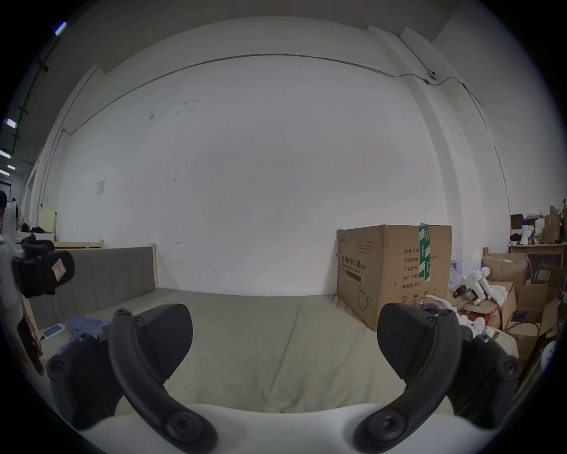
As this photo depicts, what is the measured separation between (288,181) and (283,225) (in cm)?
34.3

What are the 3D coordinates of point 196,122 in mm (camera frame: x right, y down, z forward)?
(-835, -1009, 1274)

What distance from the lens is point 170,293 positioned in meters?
1.02

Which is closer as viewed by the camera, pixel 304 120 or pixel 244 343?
pixel 244 343

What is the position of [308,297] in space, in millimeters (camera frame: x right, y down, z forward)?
(185, 510, 1149)

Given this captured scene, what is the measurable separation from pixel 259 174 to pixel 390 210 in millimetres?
1148

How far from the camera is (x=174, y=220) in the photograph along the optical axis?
1206mm

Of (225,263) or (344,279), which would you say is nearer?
(344,279)

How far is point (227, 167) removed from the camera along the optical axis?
1.25 metres

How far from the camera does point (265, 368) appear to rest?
420 mm

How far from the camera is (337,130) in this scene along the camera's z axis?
1303 mm

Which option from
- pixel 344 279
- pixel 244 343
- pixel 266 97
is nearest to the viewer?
pixel 244 343

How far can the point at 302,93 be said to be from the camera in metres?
1.33

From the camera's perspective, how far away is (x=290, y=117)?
1302mm

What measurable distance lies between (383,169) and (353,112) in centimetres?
65.2

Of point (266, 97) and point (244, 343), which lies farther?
point (266, 97)

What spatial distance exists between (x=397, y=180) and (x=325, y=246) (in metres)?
0.94

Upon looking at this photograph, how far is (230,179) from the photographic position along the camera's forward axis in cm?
124.6

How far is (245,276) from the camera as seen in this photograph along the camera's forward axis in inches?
47.27

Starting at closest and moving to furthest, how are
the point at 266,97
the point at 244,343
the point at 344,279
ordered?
the point at 244,343 → the point at 344,279 → the point at 266,97

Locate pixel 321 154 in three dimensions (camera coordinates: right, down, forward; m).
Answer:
(0.315, -0.600, 1.284)

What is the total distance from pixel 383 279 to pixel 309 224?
71.0 centimetres

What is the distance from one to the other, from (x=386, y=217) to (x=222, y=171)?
1.42 meters
